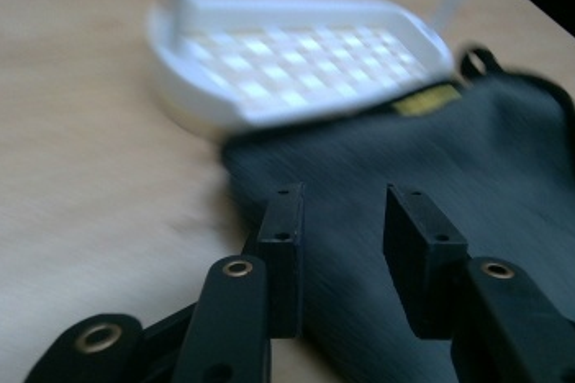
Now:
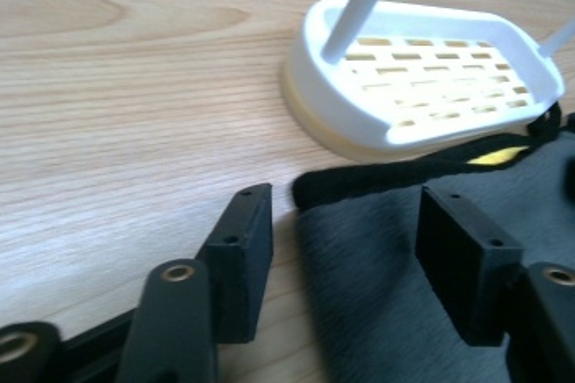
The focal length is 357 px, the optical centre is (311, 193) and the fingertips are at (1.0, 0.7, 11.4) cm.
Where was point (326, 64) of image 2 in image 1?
[172, 53]
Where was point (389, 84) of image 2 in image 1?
[252, 67]
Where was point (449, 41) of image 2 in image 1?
[332, 26]
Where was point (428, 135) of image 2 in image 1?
[289, 107]
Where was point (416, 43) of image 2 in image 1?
[293, 30]
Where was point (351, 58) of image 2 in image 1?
[207, 46]
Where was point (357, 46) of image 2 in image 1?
[223, 36]
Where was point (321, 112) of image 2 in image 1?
[177, 98]
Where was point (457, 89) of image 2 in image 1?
[334, 66]
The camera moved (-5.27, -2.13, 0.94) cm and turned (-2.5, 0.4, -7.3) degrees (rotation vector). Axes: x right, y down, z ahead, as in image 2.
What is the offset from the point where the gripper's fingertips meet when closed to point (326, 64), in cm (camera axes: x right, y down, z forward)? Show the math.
Same point in image 1: (172, 53)
Lens distortion: small
With the camera's turn undone = (172, 53) rotated by (2.5, -0.4, 7.3) degrees = (187, 17)
Shift in x = 187 - 326 = -139 px
Pixels from centre = 187 - 311 = -124 px
Depth = (focal length * move right - pixels from centre * move ahead) / shift = (357 * (-5.27) - (-124) * 0.94) / (-139) = (-1881.39 - (-116.56)) / (-139) = -1764.83 / (-139) = 12.7 cm
Right of the camera = (x - centre x) * depth / focal length = (326 - 311) * 12.7 / 357 = 0.5 cm
Down from the camera = (y - centre y) * depth / focal length = (64 - 193) * 12.7 / 357 = -4.6 cm
Offset = (right, down, depth) - fingertips = (0.5, -4.6, 12.7) - (1.0, 0.7, 11.4) = (-0.5, -5.3, 1.3) cm
Would the fingertips close on that exact spot? no
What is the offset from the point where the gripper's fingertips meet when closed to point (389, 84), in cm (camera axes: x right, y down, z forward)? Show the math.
Same point in image 1: (252, 67)
Lens distortion: small
With the camera's turn undone = (252, 67) rotated by (2.5, -0.4, 7.3) degrees = (266, 42)
Shift in x = 266 - 389 = -123 px
Pixels from centre = 266 - 311 = -45 px
Depth = (focal length * move right - pixels from centre * move ahead) / shift = (357 * (-5.27) - (-45) * 0.94) / (-123) = (-1881.39 - (-42.3)) / (-123) = -1839.09 / (-123) = 15.0 cm
Right of the camera = (x - centre x) * depth / focal length = (389 - 311) * 15.0 / 357 = 3.3 cm
Down from the camera = (y - centre y) * depth / focal length = (84 - 193) * 15.0 / 357 = -4.6 cm
Offset = (right, down, depth) - fingertips = (3.3, -4.6, 15.0) - (1.0, 0.7, 11.4) = (2.3, -5.3, 3.6) cm
Would the fingertips close on that exact spot? no
